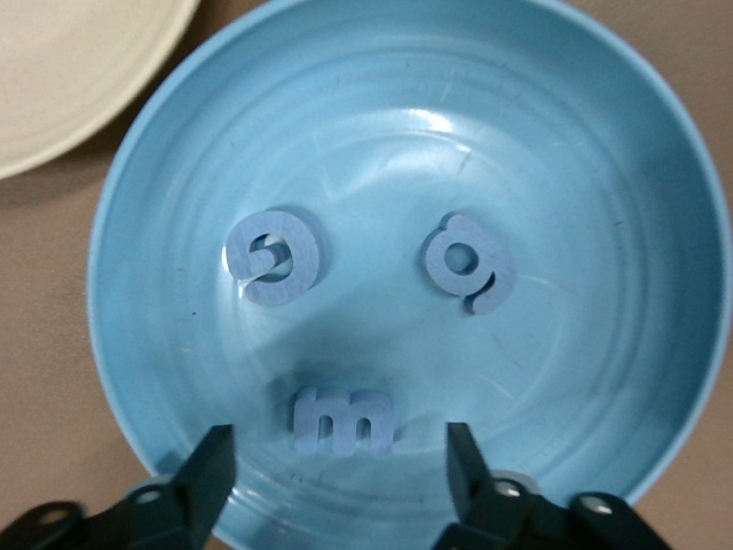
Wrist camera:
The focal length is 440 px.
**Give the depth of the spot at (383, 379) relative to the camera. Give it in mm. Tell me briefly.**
166 millimetres from the camera.

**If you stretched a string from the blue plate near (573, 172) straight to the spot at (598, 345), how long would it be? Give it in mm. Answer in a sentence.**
I'd say 63 millimetres.

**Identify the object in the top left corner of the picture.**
It is part of a round, cream-coloured plate or shallow dish.

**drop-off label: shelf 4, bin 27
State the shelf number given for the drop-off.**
The drop-off is on shelf 4.

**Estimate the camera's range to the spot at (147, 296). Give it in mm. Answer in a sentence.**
I'd say 150 millimetres.

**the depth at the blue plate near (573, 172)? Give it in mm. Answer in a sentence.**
The depth is 148 millimetres.

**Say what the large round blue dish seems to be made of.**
Glossy hard plastic, apparently.

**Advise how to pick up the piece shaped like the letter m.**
Close the gripper gently on its outer edges and lift it straight up, without scraping the dish.

